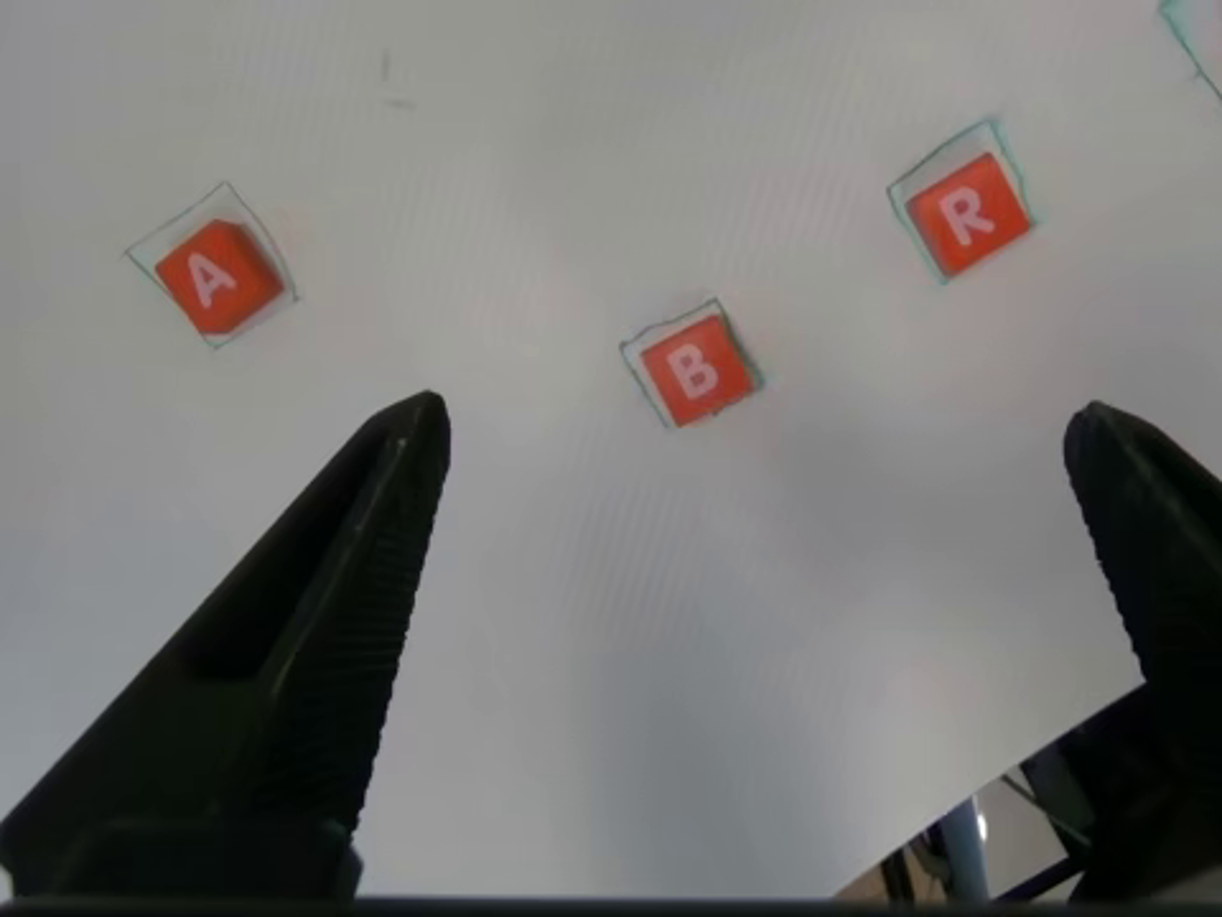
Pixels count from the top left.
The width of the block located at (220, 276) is 3.4 centimetres.
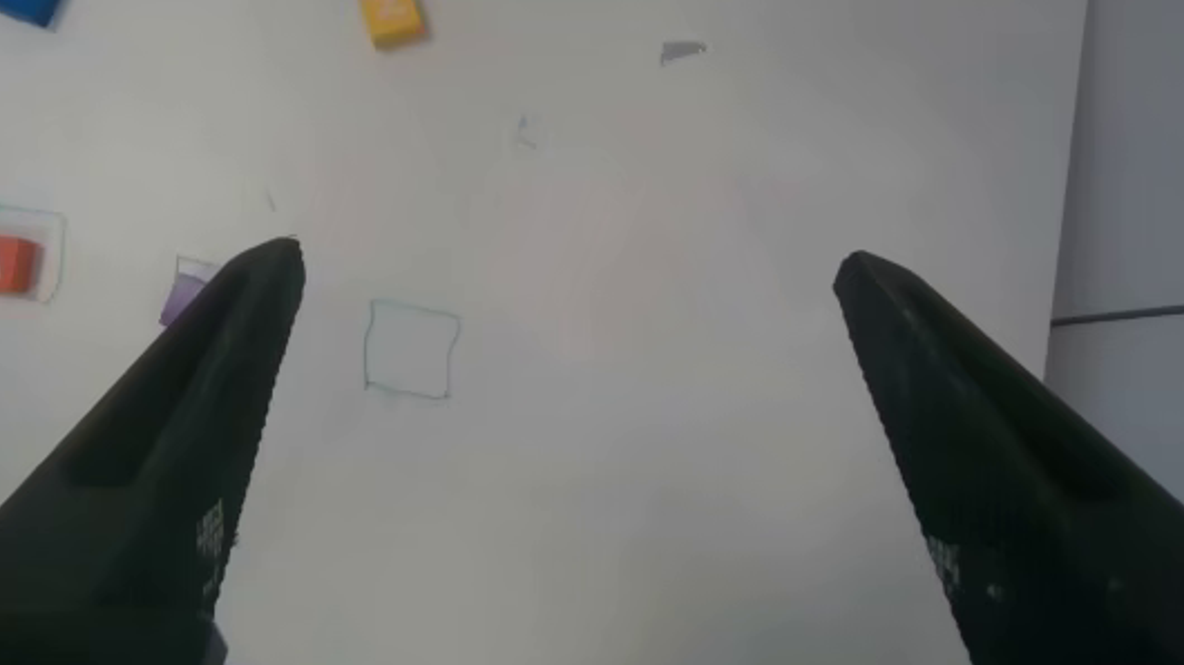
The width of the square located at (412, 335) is 4.8 centimetres.
